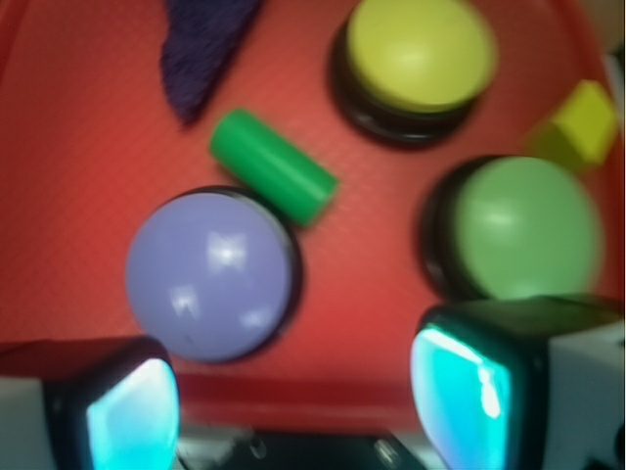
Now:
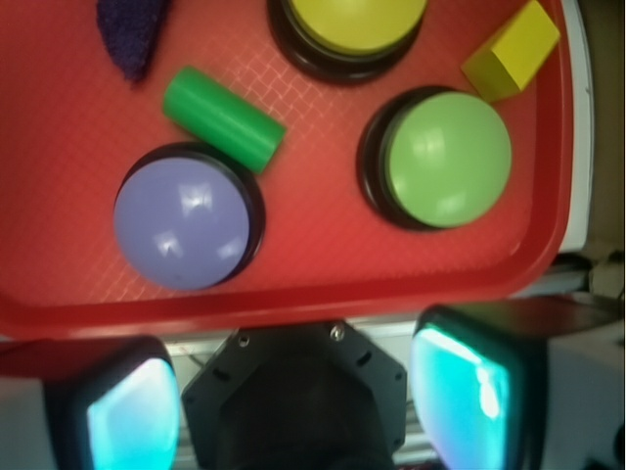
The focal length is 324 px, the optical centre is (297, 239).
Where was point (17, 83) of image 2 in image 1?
[64, 112]
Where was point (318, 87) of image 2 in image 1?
[374, 149]
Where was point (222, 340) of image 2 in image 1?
[230, 443]
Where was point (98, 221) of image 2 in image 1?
[110, 266]
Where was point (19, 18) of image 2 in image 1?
[82, 51]
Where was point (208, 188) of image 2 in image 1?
[244, 233]
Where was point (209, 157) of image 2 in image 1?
[250, 201]
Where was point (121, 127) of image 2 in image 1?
[160, 168]
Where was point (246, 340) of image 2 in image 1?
[262, 449]
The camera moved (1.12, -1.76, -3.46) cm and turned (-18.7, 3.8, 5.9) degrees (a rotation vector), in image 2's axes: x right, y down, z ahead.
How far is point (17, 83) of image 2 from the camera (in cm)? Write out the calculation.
In image 1: (64, 112)
Lens distortion: too large to triangulate
Depth by eye ≈ 16.8 cm
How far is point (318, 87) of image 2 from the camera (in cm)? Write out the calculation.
In image 1: (374, 149)
Lens distortion: small
Without the rotation = (374, 149) rotated by (18.7, -3.8, -5.9) degrees = (345, 13)
Parallax in y = 13 - 87 = -74 px
Pixels from centre = 13 - 239 = -226 px
Depth = (focal length * move down - pixels from centre * move ahead) / parallax = (324 * (-1.76) - (-226) * (-3.46)) / (-74) = (-570.24 - 781.96) / (-74) = -1352.2 / (-74) = 18.3 cm
